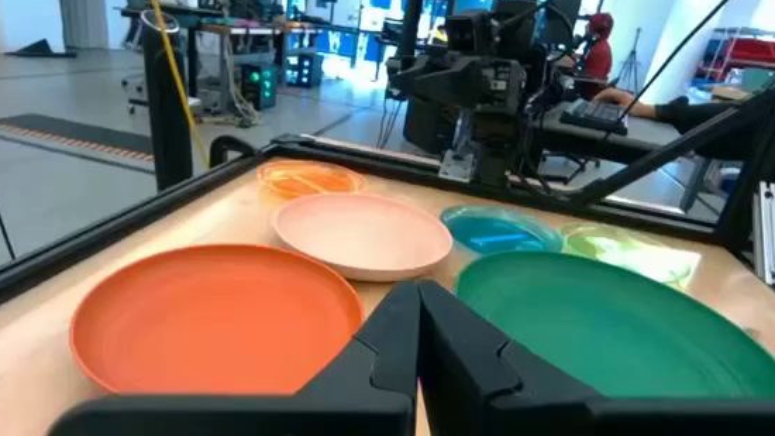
Which side of the photo is the large teal plate located at (612, 325) not on, left or right?
A) right
B) left
B) left
If the red-orange plate located at (217, 318) were dragged vertically to the bottom of the photo, would the bottom-right quarter contain it?
A) no
B) yes
A) no
